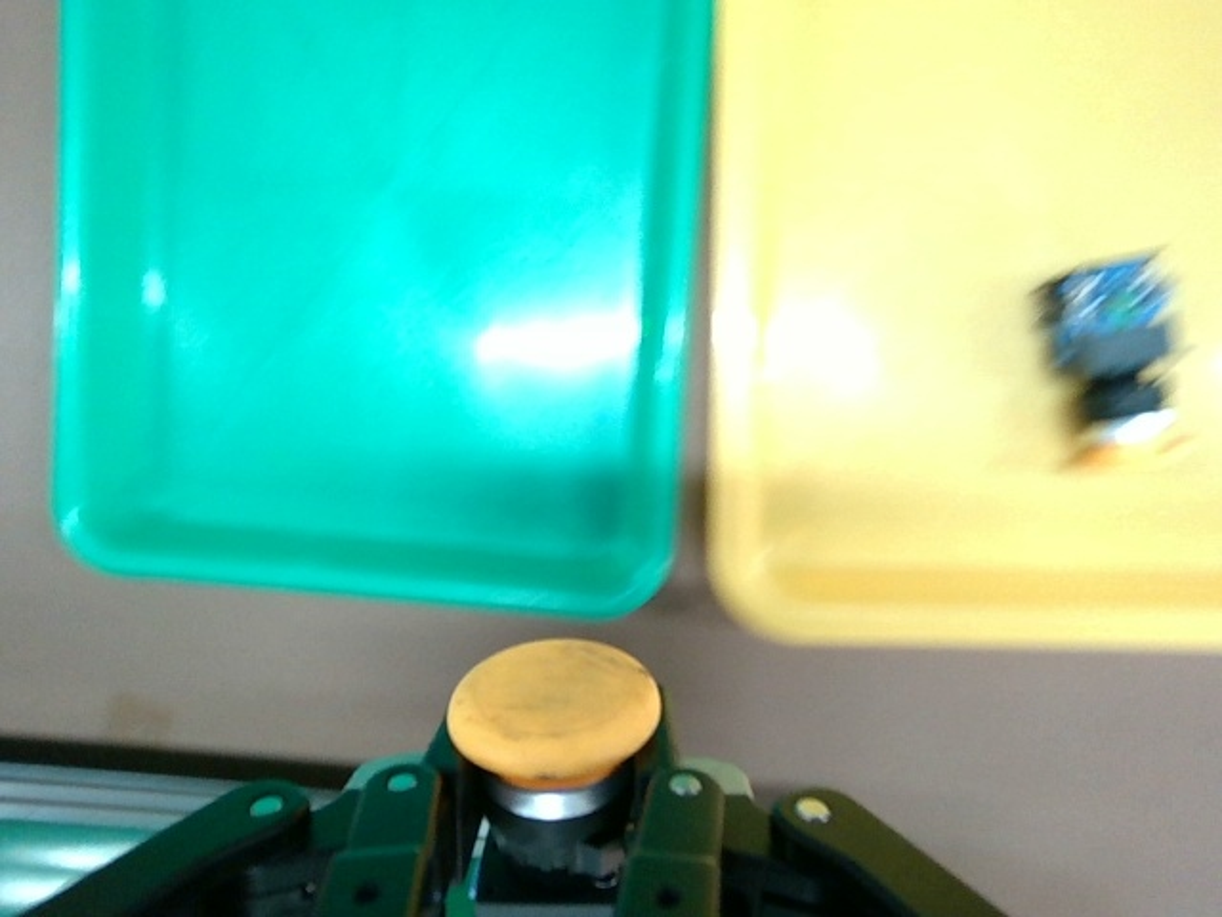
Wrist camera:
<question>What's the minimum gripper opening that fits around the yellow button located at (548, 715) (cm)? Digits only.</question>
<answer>3.7</answer>
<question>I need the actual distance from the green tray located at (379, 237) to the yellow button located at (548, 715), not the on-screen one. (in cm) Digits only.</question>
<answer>24.6</answer>
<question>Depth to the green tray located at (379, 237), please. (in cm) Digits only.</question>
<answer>31.0</answer>
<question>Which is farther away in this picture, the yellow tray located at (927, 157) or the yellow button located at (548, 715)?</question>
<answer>yellow tray</answer>
